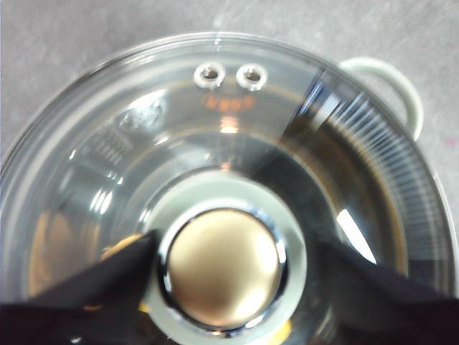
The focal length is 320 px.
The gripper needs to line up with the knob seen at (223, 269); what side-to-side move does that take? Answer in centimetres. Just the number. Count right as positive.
-0.4
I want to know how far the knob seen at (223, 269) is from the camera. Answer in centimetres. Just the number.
11.1
